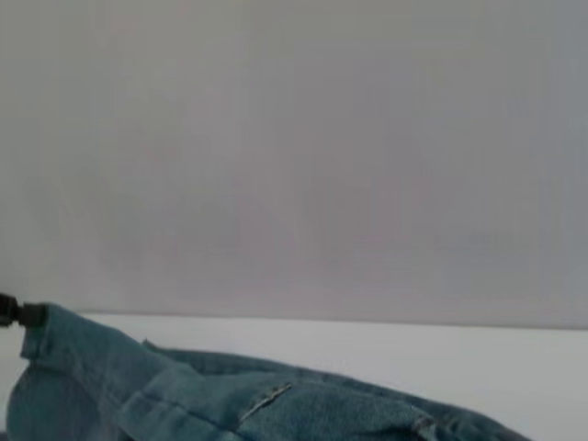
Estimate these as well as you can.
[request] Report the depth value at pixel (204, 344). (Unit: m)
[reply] It's roughly 0.570 m from the lens.
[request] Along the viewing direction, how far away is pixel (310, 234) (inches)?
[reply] It's 19.5 in away.
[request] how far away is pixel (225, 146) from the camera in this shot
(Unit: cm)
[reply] Roughly 50.0 cm.
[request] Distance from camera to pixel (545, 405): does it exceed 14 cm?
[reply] Yes.
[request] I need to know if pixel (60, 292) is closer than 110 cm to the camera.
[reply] Yes.
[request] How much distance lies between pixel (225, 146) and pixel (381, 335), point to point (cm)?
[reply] Straight line: 21.5 cm.
